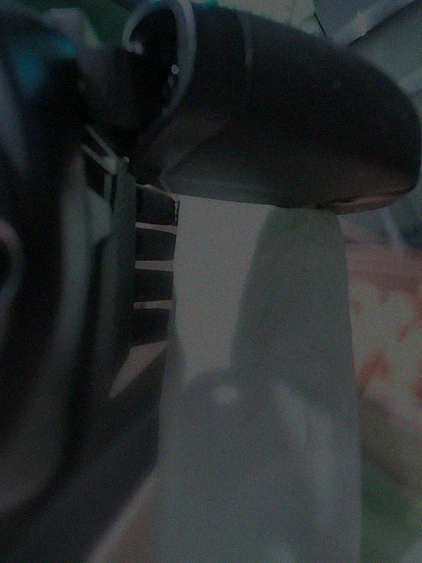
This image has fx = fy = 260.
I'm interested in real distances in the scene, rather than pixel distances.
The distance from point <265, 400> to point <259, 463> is 0.020 m.
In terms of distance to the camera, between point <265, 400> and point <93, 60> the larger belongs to point <265, 400>.
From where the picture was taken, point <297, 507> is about 0.085 m away.
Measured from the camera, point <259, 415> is 0.090 m away.
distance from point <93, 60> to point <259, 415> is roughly 0.106 m
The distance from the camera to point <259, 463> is 0.088 m.
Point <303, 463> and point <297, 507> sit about 0.014 m from each other.
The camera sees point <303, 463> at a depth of 0.087 m.
